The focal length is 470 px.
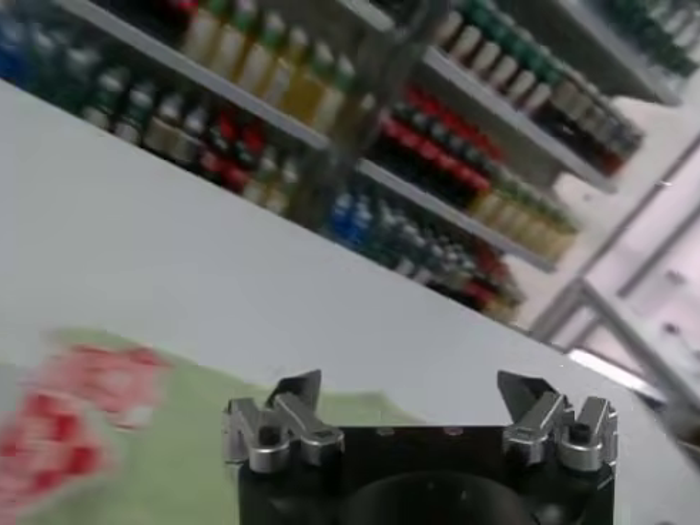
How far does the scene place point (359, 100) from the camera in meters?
1.289

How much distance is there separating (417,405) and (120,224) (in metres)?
0.310

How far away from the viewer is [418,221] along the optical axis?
1.738m

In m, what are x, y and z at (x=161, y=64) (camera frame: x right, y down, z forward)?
(-0.554, -0.584, 1.435)

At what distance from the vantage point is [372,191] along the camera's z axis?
1.672 m

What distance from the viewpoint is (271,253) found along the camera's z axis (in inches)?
20.06

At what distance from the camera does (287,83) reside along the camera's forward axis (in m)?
1.293

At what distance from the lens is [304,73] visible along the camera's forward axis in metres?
1.303

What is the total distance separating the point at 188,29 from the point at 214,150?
304 mm

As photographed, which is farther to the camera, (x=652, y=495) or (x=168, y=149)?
(x=168, y=149)

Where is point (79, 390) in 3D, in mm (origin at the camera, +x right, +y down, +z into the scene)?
(-154, 73, 276)

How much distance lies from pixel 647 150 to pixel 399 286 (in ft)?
4.727

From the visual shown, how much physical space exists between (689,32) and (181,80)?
1.584 metres

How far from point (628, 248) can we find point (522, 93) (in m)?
1.572

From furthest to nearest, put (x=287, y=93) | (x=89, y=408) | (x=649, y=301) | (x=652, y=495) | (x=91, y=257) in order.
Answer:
(x=649, y=301), (x=287, y=93), (x=652, y=495), (x=91, y=257), (x=89, y=408)

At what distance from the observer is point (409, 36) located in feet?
3.877

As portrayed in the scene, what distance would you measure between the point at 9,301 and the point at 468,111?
5.338 ft

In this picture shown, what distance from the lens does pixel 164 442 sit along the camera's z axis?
0.915 feet

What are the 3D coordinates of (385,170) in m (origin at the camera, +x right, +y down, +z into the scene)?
(0.109, -0.274, 1.406)

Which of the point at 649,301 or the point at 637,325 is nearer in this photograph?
the point at 637,325

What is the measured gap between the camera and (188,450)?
28.3cm

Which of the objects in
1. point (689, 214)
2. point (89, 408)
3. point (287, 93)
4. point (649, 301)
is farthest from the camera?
point (689, 214)

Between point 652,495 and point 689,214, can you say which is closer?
point 652,495
